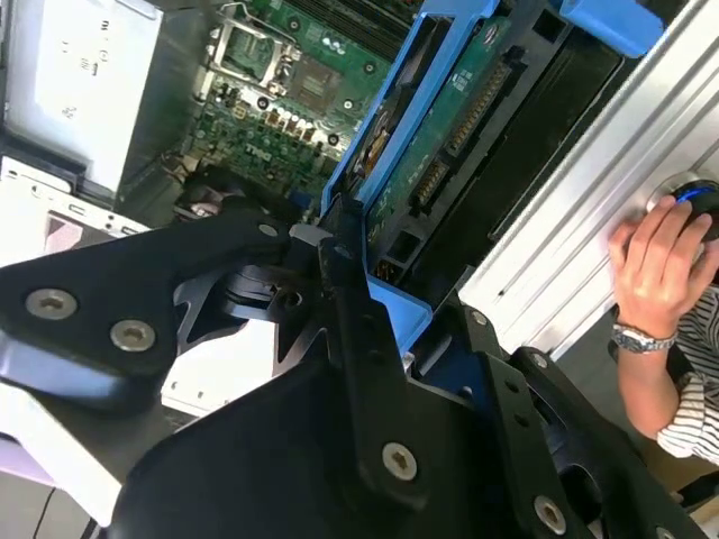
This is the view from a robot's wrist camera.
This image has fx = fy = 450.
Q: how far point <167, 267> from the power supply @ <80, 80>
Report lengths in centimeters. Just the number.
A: 26.5
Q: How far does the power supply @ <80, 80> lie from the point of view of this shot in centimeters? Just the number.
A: 27.8
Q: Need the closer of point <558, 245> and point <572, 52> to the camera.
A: point <572, 52>
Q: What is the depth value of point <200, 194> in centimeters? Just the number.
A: 36.3
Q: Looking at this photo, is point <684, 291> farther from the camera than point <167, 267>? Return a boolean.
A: true
